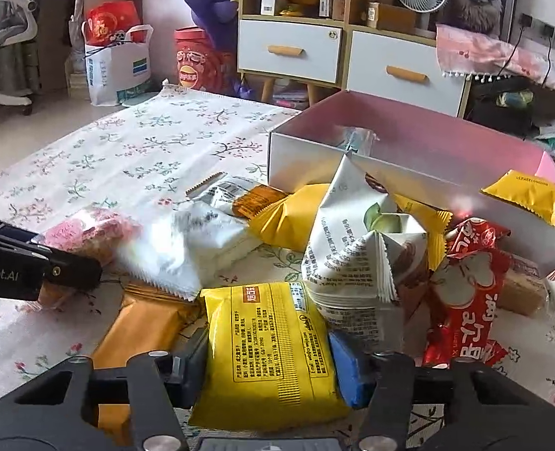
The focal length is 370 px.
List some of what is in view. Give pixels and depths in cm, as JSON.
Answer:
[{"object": "orange packet", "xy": [142, 330], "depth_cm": 16.3}, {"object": "open pink box", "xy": [444, 131], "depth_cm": 37.9}, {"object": "yellow snack packet", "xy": [268, 350], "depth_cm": 12.4}, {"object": "red packet", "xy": [469, 289], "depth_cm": 15.4}, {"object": "white-and-green bag", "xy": [360, 245], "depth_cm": 13.8}]

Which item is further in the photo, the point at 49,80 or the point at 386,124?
the point at 49,80

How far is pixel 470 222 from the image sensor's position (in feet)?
0.650

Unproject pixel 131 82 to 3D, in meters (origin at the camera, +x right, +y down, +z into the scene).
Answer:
(-0.681, -0.685, 1.553)

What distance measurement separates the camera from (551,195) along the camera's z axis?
199 mm

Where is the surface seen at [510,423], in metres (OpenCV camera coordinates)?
(0.045, 0.037, 0.053)

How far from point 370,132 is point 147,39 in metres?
1.521

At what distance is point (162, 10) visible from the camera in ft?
5.018

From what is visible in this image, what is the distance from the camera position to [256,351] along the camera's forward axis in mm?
123

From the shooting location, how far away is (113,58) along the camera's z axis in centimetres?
141.0

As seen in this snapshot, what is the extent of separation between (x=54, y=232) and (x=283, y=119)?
0.322 meters

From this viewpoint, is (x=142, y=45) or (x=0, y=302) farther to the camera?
(x=142, y=45)

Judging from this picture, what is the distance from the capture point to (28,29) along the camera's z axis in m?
1.389

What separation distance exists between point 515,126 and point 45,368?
45.74 inches

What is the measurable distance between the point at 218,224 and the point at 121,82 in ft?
5.275

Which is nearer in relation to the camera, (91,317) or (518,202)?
(91,317)

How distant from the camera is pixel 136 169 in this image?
325 millimetres

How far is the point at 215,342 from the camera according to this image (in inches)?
4.93
